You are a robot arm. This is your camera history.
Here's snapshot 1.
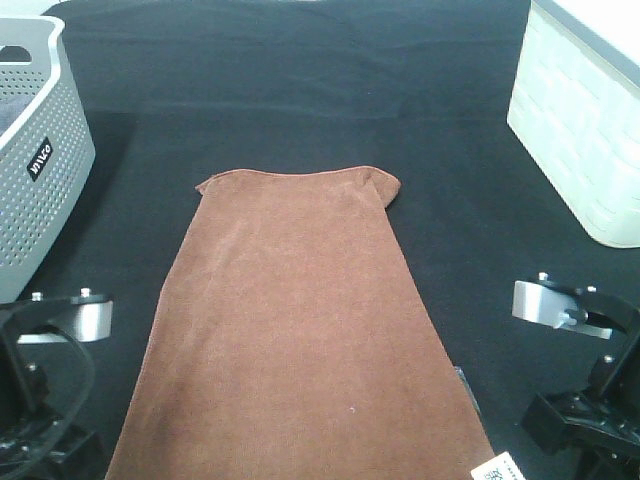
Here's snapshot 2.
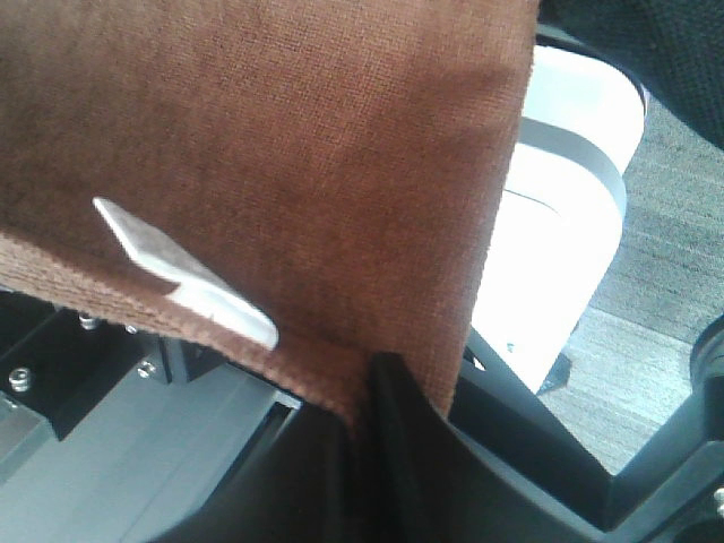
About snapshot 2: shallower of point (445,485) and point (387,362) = point (445,485)
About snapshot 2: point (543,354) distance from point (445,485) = 45 cm
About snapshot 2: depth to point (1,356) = 26 cm
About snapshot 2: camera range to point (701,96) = 16 cm
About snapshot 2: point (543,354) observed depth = 49 cm
